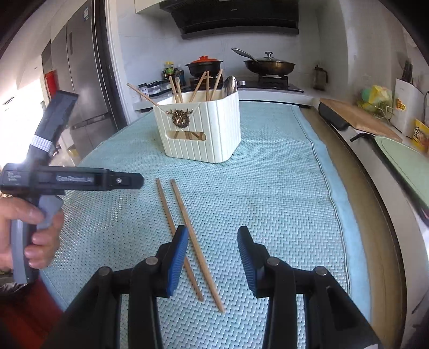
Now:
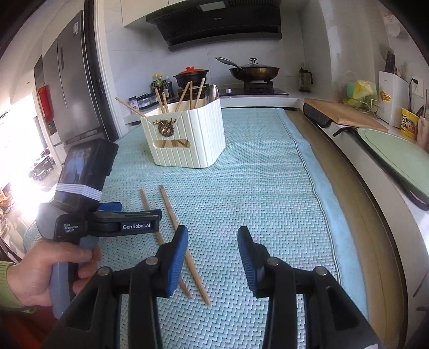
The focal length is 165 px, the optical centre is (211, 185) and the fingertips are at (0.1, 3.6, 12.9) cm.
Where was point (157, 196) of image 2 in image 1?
[168, 190]
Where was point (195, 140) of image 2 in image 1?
[212, 133]
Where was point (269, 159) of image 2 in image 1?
[285, 159]
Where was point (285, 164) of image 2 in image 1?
[302, 166]
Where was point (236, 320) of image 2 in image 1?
[249, 327]
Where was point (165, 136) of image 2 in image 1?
[179, 127]
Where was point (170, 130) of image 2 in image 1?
[185, 121]
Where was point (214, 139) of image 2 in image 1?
[231, 133]
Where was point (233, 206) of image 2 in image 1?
[249, 207]
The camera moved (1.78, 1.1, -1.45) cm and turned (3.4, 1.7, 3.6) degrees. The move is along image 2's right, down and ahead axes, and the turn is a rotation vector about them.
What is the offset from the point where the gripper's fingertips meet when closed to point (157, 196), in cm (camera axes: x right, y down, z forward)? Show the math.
Same point in image 1: (168, 190)
Lens distortion: small
Corrected for the turn = (168, 190) rotated by (-3.4, -1.7, -3.6) degrees = (163, 203)
Shift in y = 203 - 196 = 7 px, too small to triangulate
Depth by eye ~ 29.1 cm
Right of the camera ~ -9.9 cm
Down from the camera ~ 1.9 cm
Offset = (right, down, depth) - fingertips = (-9.9, 1.9, 29.1) - (0.1, 3.6, 12.9) = (-10.0, -1.7, 16.2) cm
Is that point where the fingertips would close? no
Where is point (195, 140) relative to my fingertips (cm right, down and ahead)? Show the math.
Same point in image 1: (212, 133)
Lens distortion: small
Corrected for the turn = (212, 133) rotated by (-3.4, -1.7, -3.6) degrees = (204, 144)
Shift in x = 204 - 195 = 9 px, too small to triangulate
Depth by eye ~ 30.0 cm
Right of the camera ~ -3.0 cm
Down from the camera ~ -8.5 cm
Offset = (right, down, depth) - fingertips = (-3.0, -8.5, 30.0) - (0.1, 3.6, 12.9) = (-3.1, -12.1, 17.1) cm
Is that point where the fingertips would close? no
